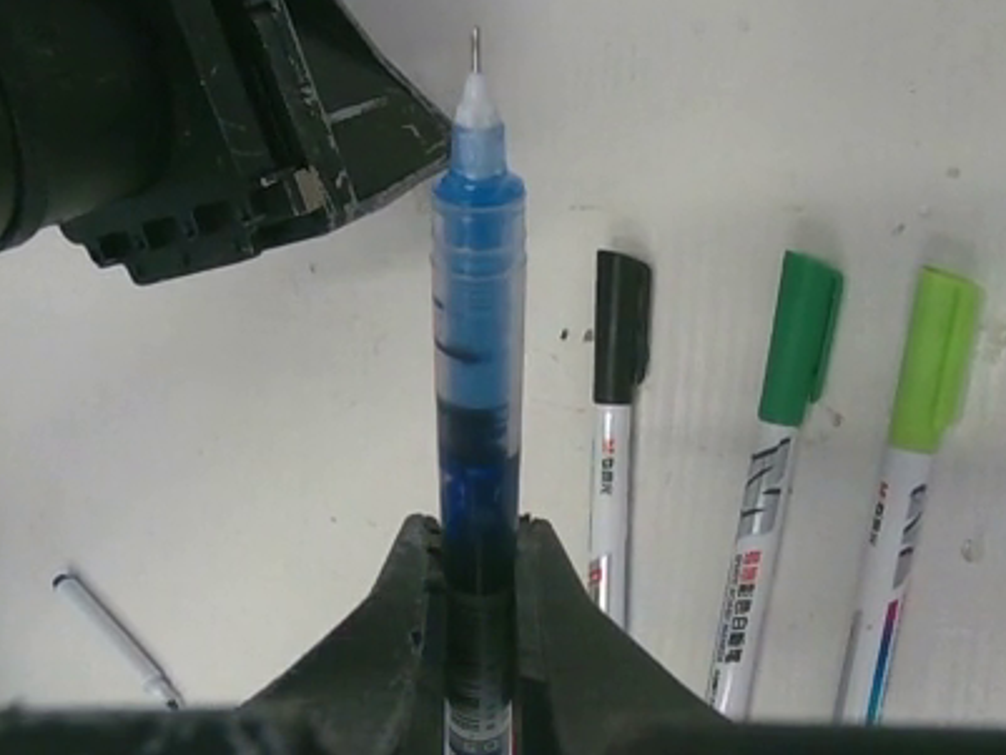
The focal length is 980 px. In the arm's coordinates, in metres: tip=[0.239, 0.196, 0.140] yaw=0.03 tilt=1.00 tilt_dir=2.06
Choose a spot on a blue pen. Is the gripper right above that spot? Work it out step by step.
Blue pen: pixel (477, 254)
Going straight down, the gripper lands at: (747, 488)
Gap right in the picture ≈ 0.029 m (measured in the arm's xy plane; from this camera angle, the point appears left of the landing spot)
Gap up in the picture ≈ 0.036 m
Picture right, in the arm's axes = (cos(yaw), sin(yaw)) = (cos(0.03), sin(0.03)) = (1.000, 0.030)
Picture up, in the arm's axes = (-sin(yaw), cos(yaw)) = (-0.030, 1.000)
Move = gap right × picture right + gap up × picture up = 0.029 × (1.000, 0.030) + 0.036 × (-0.030, 1.000) = (0.028, 0.037) m
New position = tip + move = (0.239, 0.196) + (0.028, 0.037) = (0.267, 0.233) m
Length of the move = √(0.028² + 0.037²) = 0.046 m
Lined up (within 0.02 m)? 0.046 ≥ 0.02, so no
